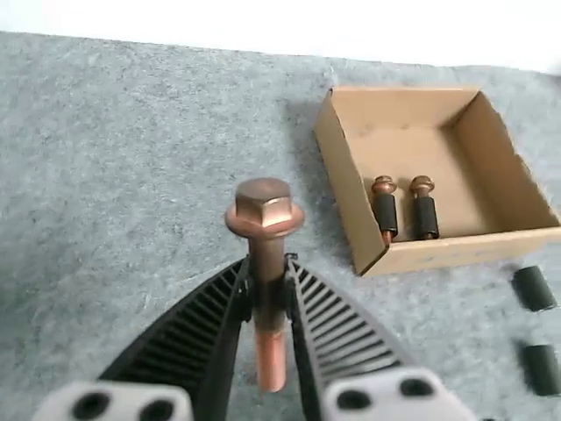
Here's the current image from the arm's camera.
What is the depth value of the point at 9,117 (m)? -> Roughly 0.314 m.
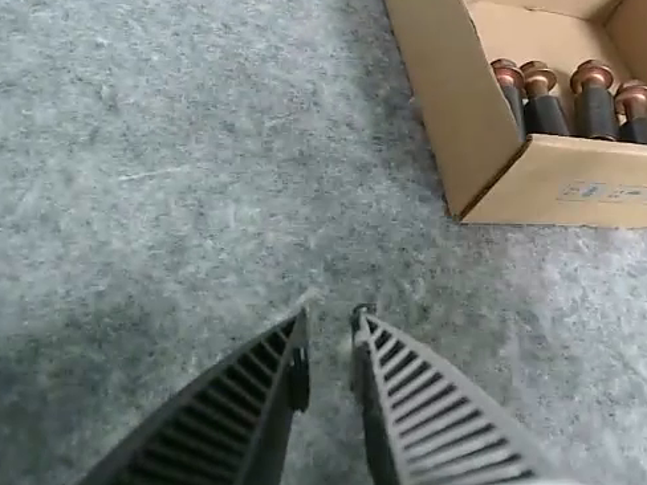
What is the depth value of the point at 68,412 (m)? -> Roughly 0.163 m.
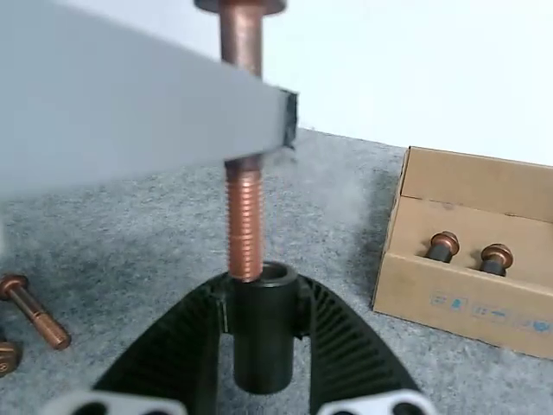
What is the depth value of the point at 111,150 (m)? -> Roughly 0.049 m.
